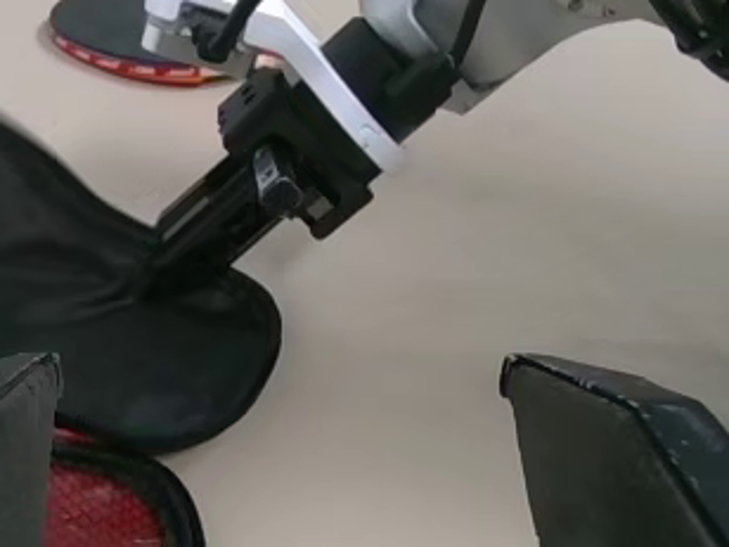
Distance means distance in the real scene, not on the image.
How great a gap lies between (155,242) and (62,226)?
4.7 centimetres

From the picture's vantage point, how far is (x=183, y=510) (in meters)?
0.280

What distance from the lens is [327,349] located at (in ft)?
1.184

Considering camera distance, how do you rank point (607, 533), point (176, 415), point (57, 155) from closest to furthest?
point (607, 533) → point (176, 415) → point (57, 155)

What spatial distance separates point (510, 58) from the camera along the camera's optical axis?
1.087 feet

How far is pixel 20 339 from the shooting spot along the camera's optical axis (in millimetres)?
328

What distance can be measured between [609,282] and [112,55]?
30.7 centimetres

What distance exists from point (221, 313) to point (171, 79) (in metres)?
0.227

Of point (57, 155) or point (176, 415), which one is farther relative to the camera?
point (57, 155)

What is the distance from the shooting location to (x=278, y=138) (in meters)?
0.327

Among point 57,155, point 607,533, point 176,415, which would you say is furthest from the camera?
point 57,155

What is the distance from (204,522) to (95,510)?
0.111ft

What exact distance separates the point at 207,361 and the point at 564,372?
24.8 cm

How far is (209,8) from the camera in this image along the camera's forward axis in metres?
0.296

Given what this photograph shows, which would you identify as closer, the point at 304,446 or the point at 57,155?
the point at 304,446

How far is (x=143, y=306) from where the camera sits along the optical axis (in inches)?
13.94

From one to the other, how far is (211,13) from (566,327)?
0.620 feet

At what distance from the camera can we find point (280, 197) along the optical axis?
1.068 feet

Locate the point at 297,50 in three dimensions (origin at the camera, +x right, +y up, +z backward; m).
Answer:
(-0.022, 0.071, -0.307)

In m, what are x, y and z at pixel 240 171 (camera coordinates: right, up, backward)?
(-0.045, 0.036, -0.339)

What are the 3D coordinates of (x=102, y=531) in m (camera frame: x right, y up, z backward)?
(-0.079, -0.078, -0.275)

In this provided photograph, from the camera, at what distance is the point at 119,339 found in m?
0.337

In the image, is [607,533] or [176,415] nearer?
[607,533]
